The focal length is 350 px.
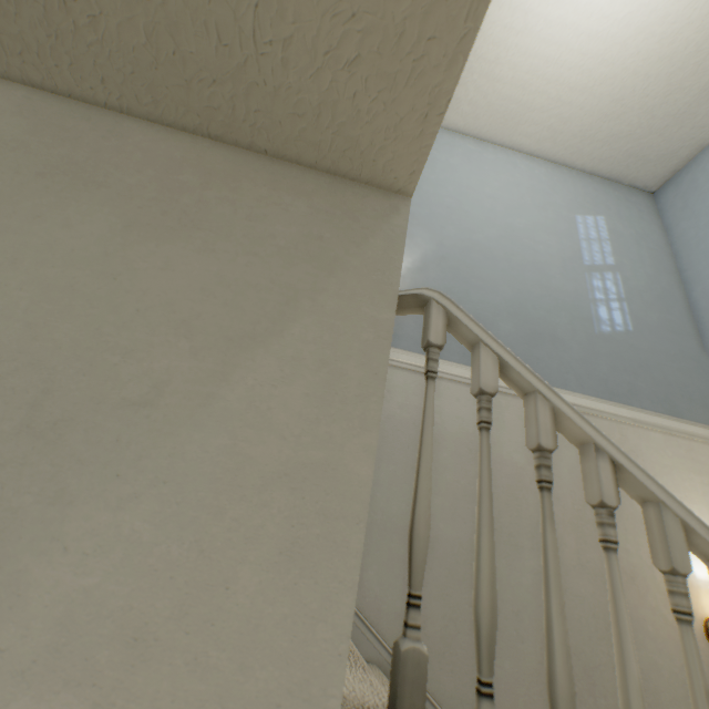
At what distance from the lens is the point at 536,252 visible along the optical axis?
281 cm

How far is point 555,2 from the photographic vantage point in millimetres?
2465

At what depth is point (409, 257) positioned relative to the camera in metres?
2.52

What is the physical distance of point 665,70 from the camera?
2682 mm

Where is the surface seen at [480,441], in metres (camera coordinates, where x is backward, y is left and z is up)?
(-0.73, -0.26, -0.18)

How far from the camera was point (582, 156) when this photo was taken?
3320mm

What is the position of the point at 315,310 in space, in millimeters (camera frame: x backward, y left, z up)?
(-741, 82, 91)

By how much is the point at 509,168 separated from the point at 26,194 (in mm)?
3527

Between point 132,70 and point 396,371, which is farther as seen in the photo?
point 396,371

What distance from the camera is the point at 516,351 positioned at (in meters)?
2.34

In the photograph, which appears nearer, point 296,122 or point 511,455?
point 296,122

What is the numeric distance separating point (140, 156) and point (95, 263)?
319mm

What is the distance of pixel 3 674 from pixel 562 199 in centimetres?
399

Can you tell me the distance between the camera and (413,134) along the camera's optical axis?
2.65ft

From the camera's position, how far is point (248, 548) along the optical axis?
0.54m

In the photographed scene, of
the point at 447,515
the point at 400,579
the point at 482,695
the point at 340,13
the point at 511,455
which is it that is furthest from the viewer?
the point at 511,455

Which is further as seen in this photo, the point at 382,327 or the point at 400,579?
the point at 400,579

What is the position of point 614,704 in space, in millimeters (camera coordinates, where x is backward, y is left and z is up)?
(-1585, -1161, -1563)

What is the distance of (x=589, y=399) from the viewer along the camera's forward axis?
2285 mm

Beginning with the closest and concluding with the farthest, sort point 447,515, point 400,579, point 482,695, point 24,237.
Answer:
point 482,695
point 24,237
point 400,579
point 447,515

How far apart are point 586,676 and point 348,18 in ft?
8.29

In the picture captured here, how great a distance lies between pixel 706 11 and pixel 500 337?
102 inches

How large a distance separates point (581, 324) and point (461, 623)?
207 cm
